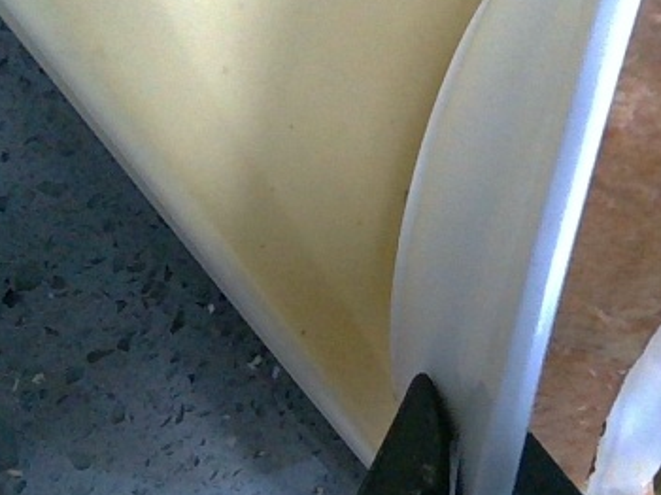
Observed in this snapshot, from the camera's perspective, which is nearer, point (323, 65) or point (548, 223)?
point (548, 223)

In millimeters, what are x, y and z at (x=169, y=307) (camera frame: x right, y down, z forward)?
(-25, 9, 118)

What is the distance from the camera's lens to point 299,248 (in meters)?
0.129

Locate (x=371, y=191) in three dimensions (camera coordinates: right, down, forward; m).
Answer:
(0.008, -0.010, 0.141)

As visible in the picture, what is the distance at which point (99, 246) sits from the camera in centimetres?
10.6

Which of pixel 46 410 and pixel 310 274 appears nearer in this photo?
pixel 46 410

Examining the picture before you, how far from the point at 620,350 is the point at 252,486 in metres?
0.080

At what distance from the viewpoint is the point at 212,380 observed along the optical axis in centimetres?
13.0

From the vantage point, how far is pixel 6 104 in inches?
3.57

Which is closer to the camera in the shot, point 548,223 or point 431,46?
point 548,223

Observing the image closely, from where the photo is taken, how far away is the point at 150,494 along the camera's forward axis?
0.127 metres

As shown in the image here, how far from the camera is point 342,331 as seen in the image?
14.4cm

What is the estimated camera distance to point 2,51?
8.8 centimetres

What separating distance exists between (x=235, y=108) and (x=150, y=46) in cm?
1.7

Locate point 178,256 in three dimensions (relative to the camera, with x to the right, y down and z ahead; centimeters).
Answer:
(-2.3, 0.1, 11.7)

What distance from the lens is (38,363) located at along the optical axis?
4.11 inches

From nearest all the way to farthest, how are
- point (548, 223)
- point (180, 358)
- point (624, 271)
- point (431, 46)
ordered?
point (548, 223) → point (624, 271) → point (180, 358) → point (431, 46)

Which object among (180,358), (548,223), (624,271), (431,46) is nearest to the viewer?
(548,223)

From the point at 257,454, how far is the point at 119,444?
0.033 metres

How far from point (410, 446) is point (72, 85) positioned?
0.191ft

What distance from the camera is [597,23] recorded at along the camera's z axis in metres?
0.065

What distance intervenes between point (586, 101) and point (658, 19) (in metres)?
0.029
